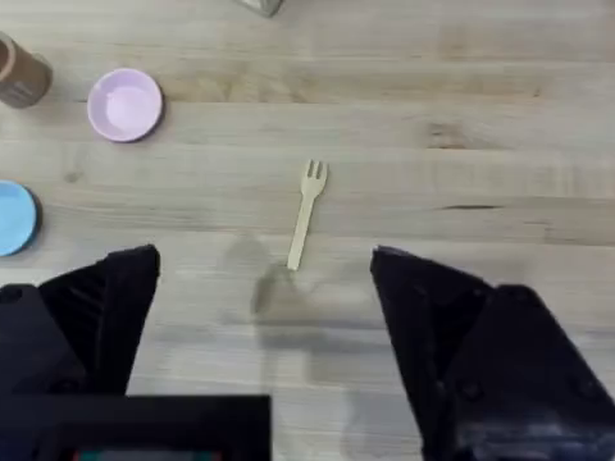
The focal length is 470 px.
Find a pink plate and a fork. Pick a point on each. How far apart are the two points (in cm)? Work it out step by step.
Pink plate: pixel (124, 103), depth ≈ 49.3 cm
Fork: pixel (315, 173), depth ≈ 46.7 cm
Difference in the image plane ≈ 21.2 cm
Depth difference = 49.3 - 46.7 = 2.6 cm
Total distance = √(difference in the image plane² + depth difference²) = √(21.2² + 2.6²) = 21.4 cm
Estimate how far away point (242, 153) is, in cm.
47.9
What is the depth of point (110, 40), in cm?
50.8
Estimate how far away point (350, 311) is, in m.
0.450
